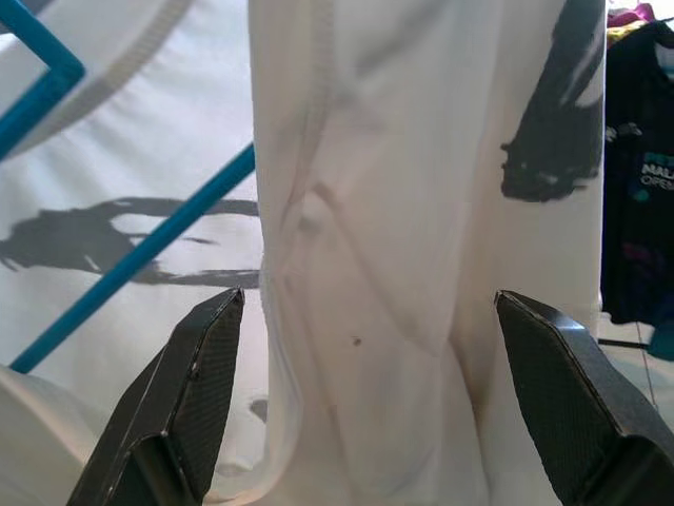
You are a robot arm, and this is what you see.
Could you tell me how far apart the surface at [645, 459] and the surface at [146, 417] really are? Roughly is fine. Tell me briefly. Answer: Close to 3 in.
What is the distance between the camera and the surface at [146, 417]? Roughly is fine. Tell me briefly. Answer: About 3 in.
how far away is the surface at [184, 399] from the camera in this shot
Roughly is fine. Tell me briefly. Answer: About 3 in.
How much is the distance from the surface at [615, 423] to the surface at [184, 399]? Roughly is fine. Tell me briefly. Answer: Around 3 in.
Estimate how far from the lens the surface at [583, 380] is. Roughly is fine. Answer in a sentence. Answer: It's about 3 in away.
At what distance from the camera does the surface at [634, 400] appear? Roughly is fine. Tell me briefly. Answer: Estimated at 3 in.
